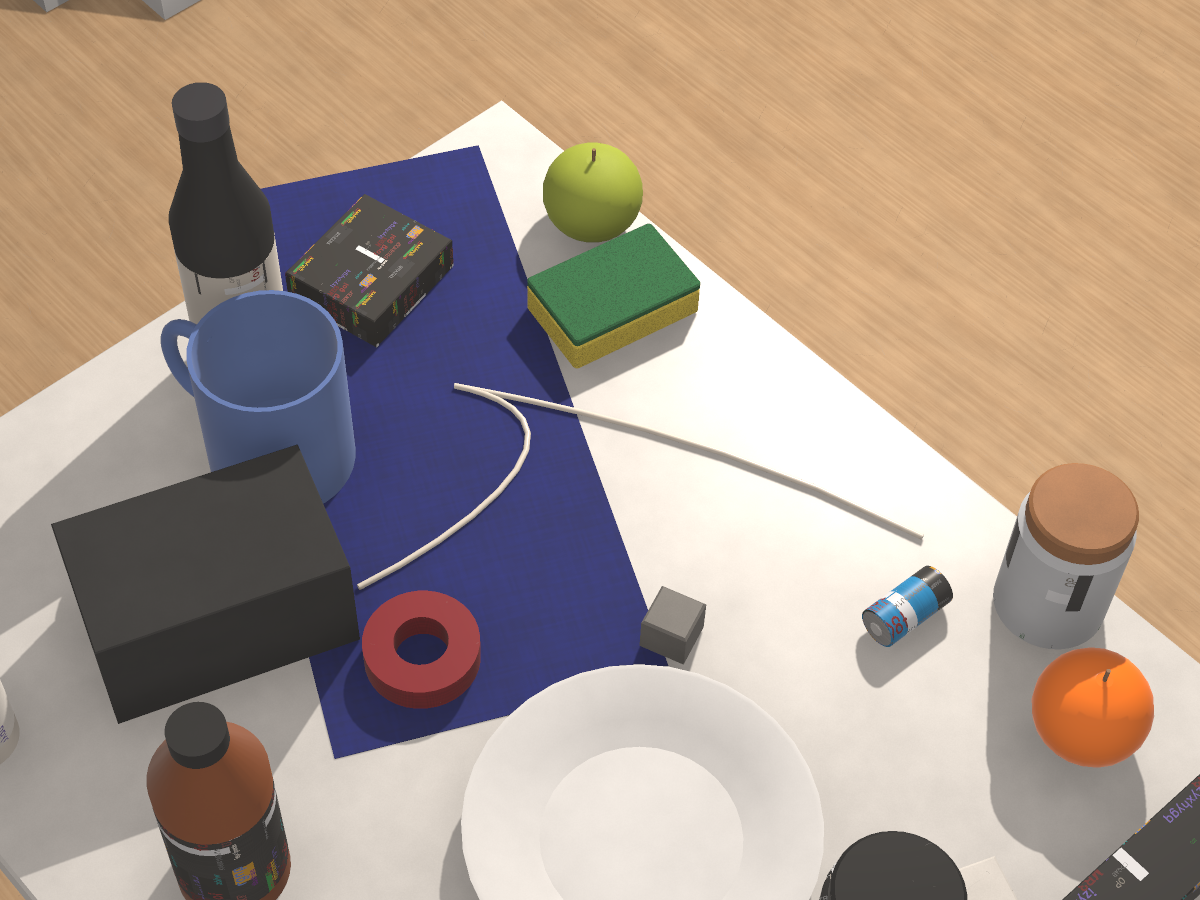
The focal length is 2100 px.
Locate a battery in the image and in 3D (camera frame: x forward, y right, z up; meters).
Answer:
[907, 606], at (1.230, 0.180, -0.091)

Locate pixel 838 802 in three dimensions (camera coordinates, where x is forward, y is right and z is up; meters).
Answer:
(1.183, 0.134, -0.198)

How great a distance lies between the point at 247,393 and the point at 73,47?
4.097ft

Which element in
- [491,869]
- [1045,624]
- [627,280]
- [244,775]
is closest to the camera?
[244,775]

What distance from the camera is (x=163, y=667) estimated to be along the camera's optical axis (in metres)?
1.173

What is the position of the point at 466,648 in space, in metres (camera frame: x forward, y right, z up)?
(1.213, -0.077, -0.114)

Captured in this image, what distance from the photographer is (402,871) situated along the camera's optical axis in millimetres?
1152

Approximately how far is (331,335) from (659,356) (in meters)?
0.230

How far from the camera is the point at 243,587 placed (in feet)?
3.812

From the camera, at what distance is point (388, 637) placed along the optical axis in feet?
3.989

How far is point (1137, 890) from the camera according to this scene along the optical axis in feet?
3.672

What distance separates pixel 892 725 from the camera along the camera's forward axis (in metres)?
1.212

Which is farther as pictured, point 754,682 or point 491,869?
point 754,682

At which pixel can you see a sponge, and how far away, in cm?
(612, 295), 135.6 cm

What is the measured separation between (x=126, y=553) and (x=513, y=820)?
0.858 feet

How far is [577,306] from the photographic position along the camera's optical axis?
4.429ft

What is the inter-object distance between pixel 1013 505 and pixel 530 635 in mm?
955

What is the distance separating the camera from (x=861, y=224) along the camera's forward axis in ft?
7.528

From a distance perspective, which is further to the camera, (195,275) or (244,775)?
(195,275)
